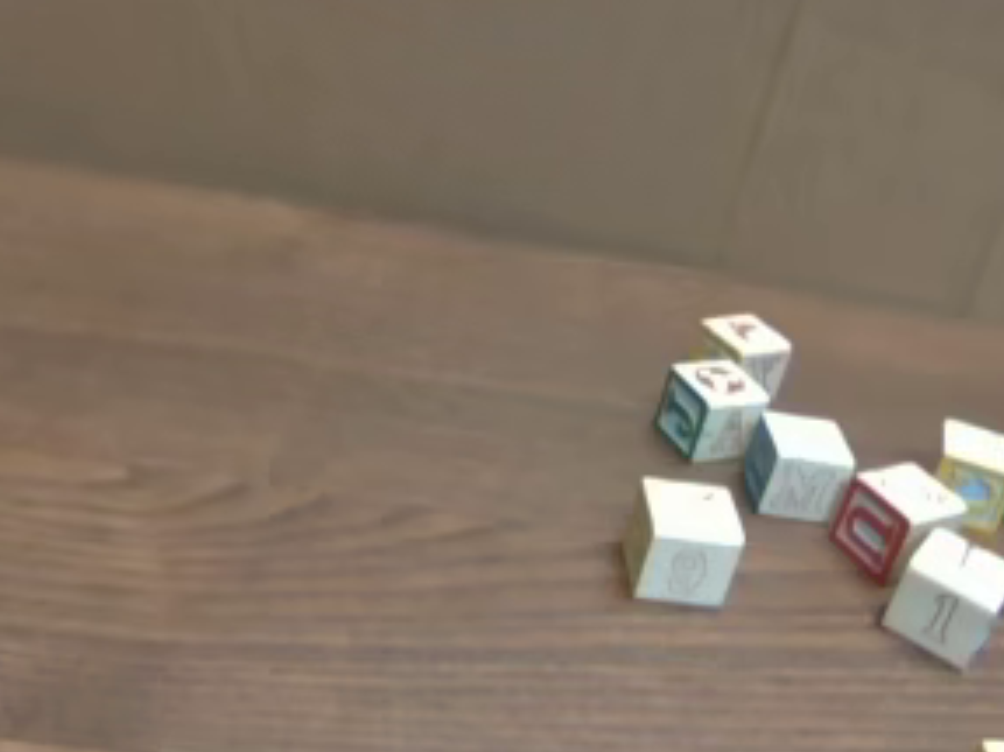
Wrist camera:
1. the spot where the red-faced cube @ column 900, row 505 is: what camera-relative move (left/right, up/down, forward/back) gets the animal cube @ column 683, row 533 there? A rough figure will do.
3 inches right / 0 inches up / 1 inch forward.
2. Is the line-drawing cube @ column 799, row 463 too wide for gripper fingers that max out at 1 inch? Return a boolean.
True
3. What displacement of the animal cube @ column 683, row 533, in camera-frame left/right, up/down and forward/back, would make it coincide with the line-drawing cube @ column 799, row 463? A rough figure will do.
2 inches right / 1 inch up / 2 inches forward.
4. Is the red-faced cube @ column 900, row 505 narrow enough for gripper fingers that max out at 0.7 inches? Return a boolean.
False
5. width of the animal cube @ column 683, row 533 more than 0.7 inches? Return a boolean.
True
